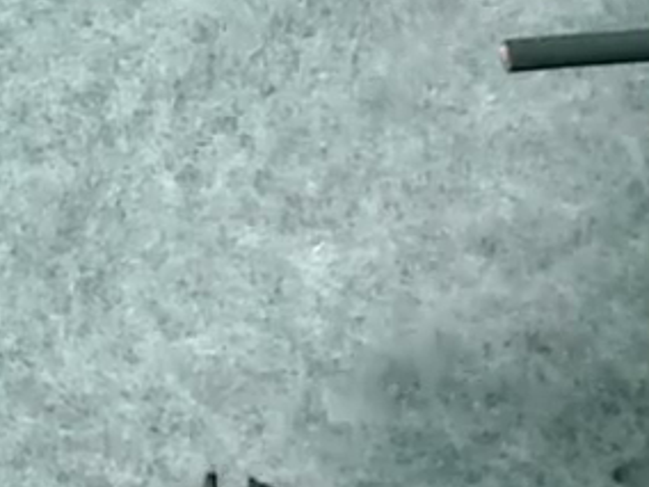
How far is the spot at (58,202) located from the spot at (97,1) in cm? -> 3.2
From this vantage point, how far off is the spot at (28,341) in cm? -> 15.3
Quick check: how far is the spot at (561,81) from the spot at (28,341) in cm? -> 8.5
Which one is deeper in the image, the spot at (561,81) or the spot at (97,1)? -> spot at (97,1)
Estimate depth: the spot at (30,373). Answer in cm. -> 15.2
